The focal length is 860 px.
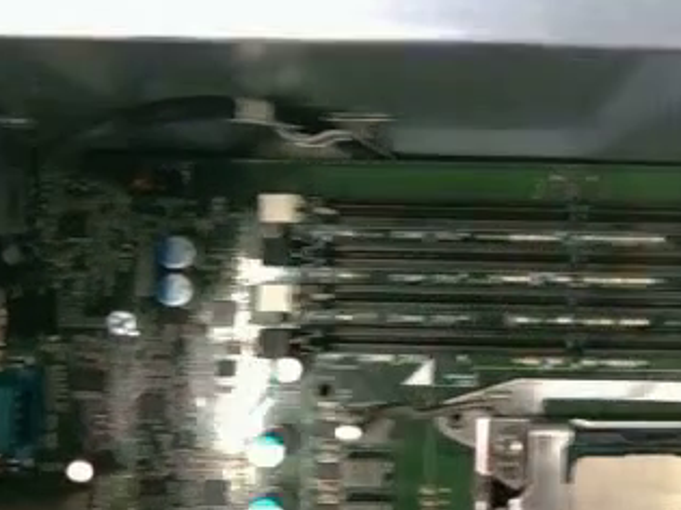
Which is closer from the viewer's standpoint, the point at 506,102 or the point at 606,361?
the point at 506,102

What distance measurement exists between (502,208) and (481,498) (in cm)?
7.1

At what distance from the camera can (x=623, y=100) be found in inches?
5.88

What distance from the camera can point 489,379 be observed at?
0.689ft

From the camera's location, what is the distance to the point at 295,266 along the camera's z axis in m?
0.201

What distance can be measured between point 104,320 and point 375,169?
7.8 cm

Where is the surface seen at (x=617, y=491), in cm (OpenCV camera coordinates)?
(6.6, 5.7, 19.8)

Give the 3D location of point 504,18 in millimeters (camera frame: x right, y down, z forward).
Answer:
(12, -17, 62)

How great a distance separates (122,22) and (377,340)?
0.155m

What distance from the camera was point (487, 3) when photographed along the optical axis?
0.062 m

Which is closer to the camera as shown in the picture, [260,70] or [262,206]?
[260,70]

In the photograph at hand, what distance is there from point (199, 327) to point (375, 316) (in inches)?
1.73

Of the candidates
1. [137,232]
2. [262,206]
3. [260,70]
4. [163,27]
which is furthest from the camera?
[137,232]

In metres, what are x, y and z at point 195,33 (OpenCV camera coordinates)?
(-0.010, -0.016, 0.065)

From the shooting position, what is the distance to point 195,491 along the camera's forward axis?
22.1 centimetres

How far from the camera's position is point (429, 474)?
0.213m

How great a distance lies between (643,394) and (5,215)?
0.485 ft

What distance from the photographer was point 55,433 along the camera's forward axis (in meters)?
0.227

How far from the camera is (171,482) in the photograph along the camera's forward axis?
0.729ft

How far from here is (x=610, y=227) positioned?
0.671 ft

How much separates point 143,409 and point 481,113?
0.379 feet

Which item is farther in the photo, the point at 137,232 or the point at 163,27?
the point at 137,232

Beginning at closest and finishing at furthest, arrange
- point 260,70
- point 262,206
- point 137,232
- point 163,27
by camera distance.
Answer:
point 163,27
point 260,70
point 262,206
point 137,232
